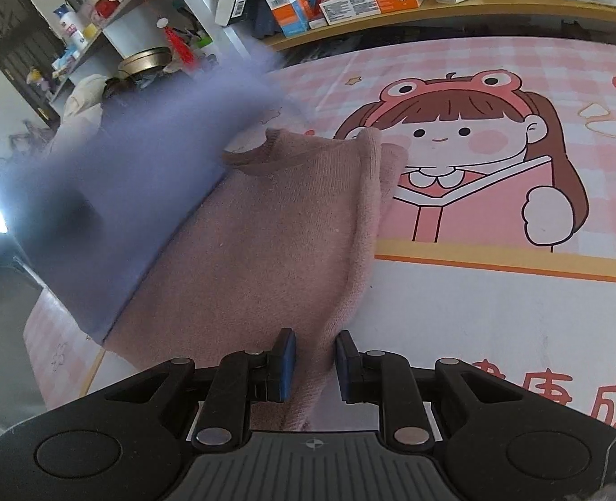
i need the depth for the cluttered white rack at (134, 25)
(a) 0.68 metres (b) 1.13 metres
a
i need the depth for the point at (131, 52)
(a) 0.34 metres (b) 0.70 metres (c) 0.17 metres
b
i need the depth for the point at (315, 380)
(a) 0.13 metres (b) 0.25 metres
a
i need the depth for the table cover at (503, 310)
(a) 0.06 metres (b) 0.14 metres
b
i need the depth for the point at (436, 152)
(a) 0.33 metres (b) 0.15 metres (c) 0.22 metres
c
i need the depth for the point at (497, 339)
(a) 0.13 metres (b) 0.09 metres
a
camera to the point at (555, 40) distance pls
(a) 0.15 metres (b) 0.09 metres (c) 0.25 metres
c
what is distance of the point at (559, 97) to the camera
(a) 0.20 metres (b) 0.13 metres (c) 0.44 metres (d) 0.30 metres
a
